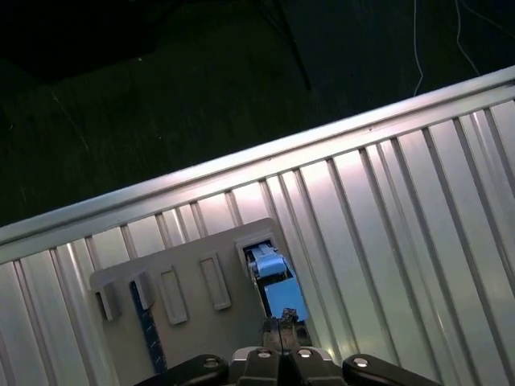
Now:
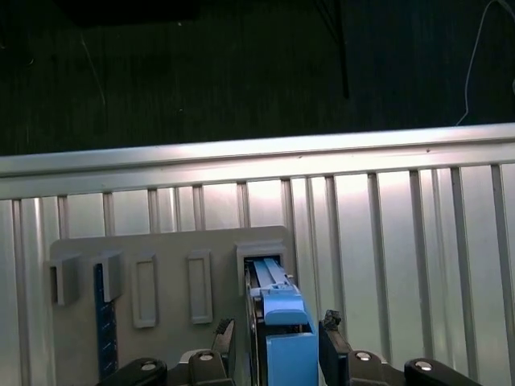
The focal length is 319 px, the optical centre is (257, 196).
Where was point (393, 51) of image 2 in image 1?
[341, 36]
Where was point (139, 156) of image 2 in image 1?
[142, 190]
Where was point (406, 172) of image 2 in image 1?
[356, 151]
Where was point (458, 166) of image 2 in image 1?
[396, 137]
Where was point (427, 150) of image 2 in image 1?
[370, 129]
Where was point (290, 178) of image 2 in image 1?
[265, 178]
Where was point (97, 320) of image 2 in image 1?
[141, 325]
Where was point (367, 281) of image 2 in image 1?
[346, 244]
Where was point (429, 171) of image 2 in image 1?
[374, 146]
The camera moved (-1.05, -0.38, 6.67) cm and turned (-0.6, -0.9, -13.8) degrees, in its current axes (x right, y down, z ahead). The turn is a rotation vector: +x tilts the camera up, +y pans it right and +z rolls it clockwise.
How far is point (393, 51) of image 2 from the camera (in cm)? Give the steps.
Match in image 1: (341, 36)
Lens distortion: small
Corrected for the turn = (341, 36) rotated by (0.6, 0.9, 13.8) degrees = (383, 57)
Parallax in x = 383 − 393 = -10 px
Pixels from centre = 383 − 257 = 126 px
Depth = (focal length × move right − pixels from centre × move ahead) ÷ parallax = (319 × (-1.05) − 126 × 6.67) ÷ (-10) = (-334.95 − 840.42) ÷ (-10) = -1175.37 ÷ (-10) = 117.5 cm
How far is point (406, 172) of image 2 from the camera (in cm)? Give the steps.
Match in image 1: (356, 151)
Lens distortion: small
Corrected for the turn = (356, 151) rotated by (0.6, 0.9, 13.8) degrees = (370, 173)
Parallax in x = 370 − 406 = -36 px
Pixels from centre = 370 − 257 = 113 px
Depth = (focal length × move right − pixels from centre × move ahead) ÷ parallax = (319 × (-1.05) − 113 × 6.67) ÷ (-36) = (-334.95 − 753.71) ÷ (-36) = -1088.66 ÷ (-36) = 30.2 cm
